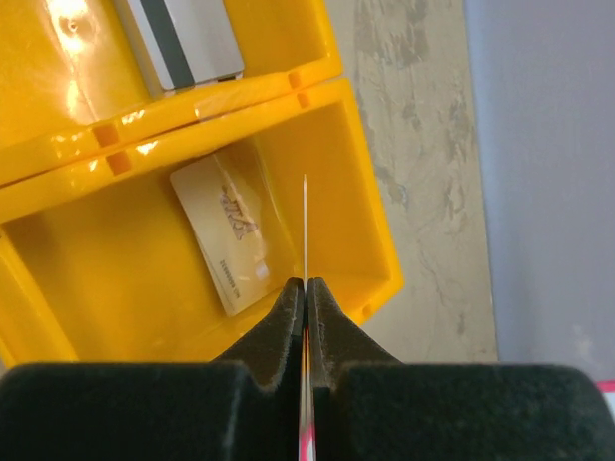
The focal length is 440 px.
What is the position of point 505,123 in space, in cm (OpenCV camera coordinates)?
(21.5, -11.6, 46.9)

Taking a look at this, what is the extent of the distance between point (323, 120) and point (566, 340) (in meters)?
0.401

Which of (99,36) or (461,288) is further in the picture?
(461,288)

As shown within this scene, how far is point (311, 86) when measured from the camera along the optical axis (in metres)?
0.200

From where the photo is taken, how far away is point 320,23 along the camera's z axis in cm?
20.5

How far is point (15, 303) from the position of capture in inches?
6.00

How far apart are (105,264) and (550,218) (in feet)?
1.409

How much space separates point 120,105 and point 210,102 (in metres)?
0.077

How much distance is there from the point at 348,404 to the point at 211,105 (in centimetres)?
15.2

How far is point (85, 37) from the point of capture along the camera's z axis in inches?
8.13

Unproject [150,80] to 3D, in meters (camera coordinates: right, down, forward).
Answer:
(-0.080, -0.076, 0.221)

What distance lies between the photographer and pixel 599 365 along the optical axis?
439 mm

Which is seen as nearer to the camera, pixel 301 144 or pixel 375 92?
pixel 301 144

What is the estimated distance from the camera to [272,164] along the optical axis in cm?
26.0

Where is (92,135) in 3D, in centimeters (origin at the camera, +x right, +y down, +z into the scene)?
(-6.8, -3.0, 13.8)

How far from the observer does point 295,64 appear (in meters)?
0.220

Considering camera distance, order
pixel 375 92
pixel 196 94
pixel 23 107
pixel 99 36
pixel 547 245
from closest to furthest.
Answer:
1. pixel 196 94
2. pixel 23 107
3. pixel 99 36
4. pixel 375 92
5. pixel 547 245

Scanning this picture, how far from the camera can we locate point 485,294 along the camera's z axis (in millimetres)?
470

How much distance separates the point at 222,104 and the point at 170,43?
0.252 feet

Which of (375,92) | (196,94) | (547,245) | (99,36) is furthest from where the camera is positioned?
(547,245)

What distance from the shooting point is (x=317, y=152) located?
0.760 ft

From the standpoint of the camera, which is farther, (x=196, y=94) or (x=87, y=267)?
(x=87, y=267)

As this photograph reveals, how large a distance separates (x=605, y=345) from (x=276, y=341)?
47.2cm
